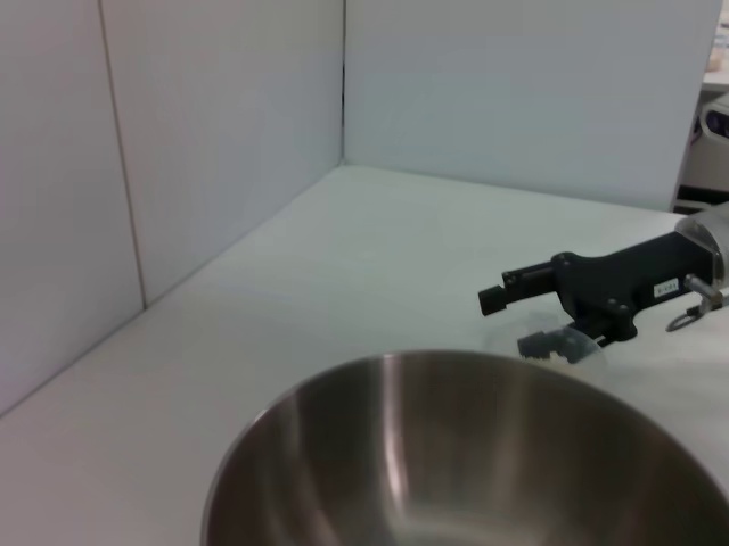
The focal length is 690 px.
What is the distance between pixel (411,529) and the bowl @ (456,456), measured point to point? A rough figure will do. roughly 50mm
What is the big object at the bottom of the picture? A shiny metal bowl or pot
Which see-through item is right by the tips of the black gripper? A clear plastic cup or container
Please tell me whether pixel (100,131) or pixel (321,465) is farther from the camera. pixel (100,131)
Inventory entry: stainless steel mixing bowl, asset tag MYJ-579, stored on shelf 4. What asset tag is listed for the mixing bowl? MYJ-579
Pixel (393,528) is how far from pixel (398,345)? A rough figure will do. roughly 179mm
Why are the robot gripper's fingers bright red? The gripper's fingers are actually black, not bright red.
